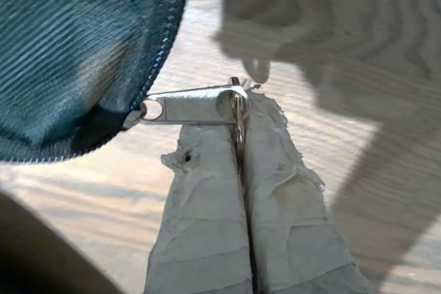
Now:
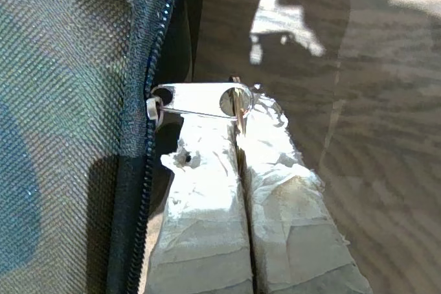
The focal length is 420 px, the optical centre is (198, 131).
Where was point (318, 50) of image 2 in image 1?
out of view
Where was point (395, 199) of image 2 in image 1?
out of view
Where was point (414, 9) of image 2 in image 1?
out of view
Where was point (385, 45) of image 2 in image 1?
out of view
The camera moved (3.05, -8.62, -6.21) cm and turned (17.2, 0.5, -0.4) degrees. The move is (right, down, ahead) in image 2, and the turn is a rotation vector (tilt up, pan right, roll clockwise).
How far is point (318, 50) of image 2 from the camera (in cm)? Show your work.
Match in image 1: out of view, so can't triangulate
Depth ≈ 27.8 cm
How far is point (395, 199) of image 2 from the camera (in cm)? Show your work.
Match in image 1: out of view, so can't triangulate
Depth ≈ 30.5 cm
